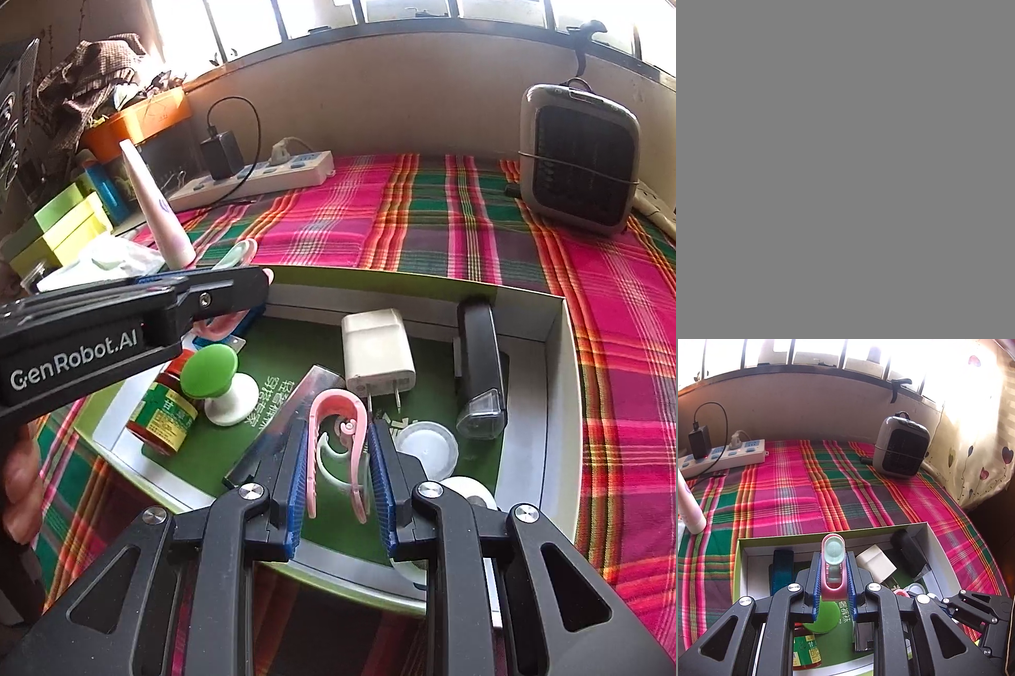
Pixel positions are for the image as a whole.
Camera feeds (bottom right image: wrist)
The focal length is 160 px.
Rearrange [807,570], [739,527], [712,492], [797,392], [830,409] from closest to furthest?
[807,570], [739,527], [712,492], [797,392], [830,409]

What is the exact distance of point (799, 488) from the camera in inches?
10.03

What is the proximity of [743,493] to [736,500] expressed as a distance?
2.0 centimetres

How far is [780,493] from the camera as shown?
236mm

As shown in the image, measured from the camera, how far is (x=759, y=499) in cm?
21.4

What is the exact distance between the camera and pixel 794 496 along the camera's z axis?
234 mm

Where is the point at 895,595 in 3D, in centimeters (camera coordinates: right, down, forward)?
(2.7, 4.6, 7.3)

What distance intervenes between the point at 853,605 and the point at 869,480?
0.896 ft

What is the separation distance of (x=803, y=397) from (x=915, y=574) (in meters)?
0.471

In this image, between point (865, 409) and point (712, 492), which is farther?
point (865, 409)

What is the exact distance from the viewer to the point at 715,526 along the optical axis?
16.3 cm

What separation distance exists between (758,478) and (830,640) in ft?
0.885

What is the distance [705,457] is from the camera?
9.07 inches

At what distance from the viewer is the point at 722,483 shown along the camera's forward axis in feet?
0.734

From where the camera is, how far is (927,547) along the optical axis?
8.15 inches

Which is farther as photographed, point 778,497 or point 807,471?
point 807,471

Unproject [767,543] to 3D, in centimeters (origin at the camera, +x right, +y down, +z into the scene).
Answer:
(-8.0, 3.6, 14.5)
